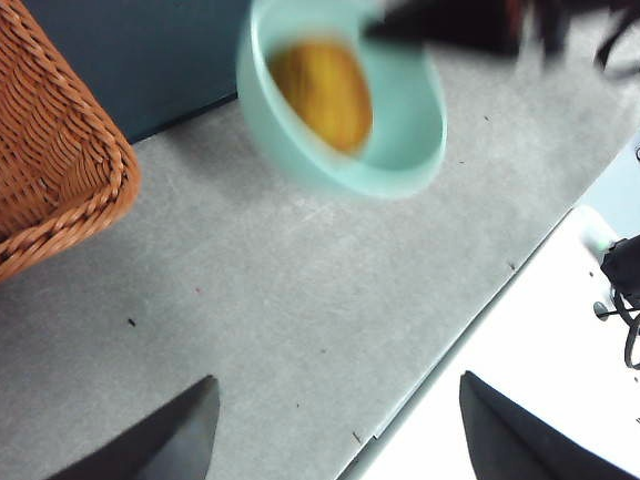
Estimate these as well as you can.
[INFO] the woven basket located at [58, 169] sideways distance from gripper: left 16 cm
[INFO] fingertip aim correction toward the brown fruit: left 1 cm, then up 7 cm
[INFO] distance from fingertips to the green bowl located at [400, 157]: 23 cm
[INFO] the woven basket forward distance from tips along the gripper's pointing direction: 18 cm
